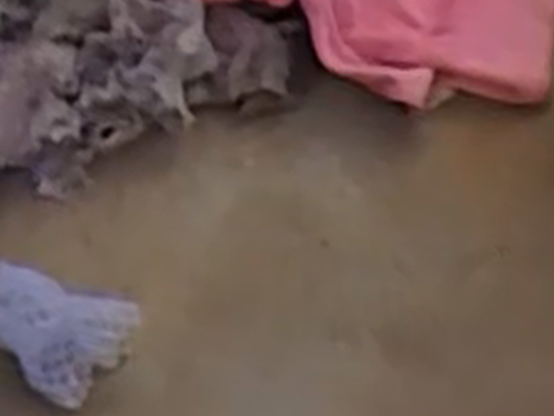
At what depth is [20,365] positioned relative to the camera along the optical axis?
841mm

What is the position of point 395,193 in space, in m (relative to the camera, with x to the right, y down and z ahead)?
(0.072, -0.009, 0.933)

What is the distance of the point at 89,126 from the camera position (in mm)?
930

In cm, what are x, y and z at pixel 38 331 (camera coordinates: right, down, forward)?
(-12.6, 6.5, 83.4)

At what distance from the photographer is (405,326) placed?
0.871 metres

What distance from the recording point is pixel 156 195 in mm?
930

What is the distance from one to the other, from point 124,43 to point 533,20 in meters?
0.266

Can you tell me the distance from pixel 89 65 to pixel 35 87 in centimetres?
3.4

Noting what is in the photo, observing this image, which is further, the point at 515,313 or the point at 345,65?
the point at 345,65

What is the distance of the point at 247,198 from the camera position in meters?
0.930

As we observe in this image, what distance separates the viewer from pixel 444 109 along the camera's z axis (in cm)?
95.0

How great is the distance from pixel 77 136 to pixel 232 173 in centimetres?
9.5

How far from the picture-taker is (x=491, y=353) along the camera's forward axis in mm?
851

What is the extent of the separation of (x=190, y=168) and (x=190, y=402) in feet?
0.528

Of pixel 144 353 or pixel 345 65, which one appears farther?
pixel 345 65

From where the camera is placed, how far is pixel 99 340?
839 millimetres

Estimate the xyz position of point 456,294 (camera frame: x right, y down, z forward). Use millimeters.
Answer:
(104, 50, 881)

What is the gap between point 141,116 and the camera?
0.932m

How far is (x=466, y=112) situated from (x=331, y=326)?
17.2 cm

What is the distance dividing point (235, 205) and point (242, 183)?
0.057 feet
